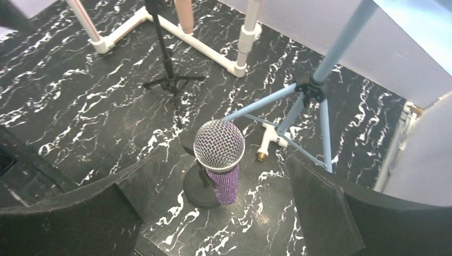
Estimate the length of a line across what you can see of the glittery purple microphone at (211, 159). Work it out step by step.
Actual size: about 4.2 cm
Edge pixels: (196, 157), (239, 165)
Apparent size = sqrt((239 - 196)^2 + (165 - 157)^2) = 44 px
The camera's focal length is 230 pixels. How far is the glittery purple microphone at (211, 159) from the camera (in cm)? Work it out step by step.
Depth = focal length * actual size / apparent size = 230 * 4.2 / 44 = 22.0 cm
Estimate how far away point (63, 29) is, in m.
0.70
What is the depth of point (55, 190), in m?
0.53
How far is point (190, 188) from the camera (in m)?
0.53
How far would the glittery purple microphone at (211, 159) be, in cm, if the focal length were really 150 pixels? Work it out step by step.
Depth = focal length * actual size / apparent size = 150 * 4.2 / 44 = 14.3 cm
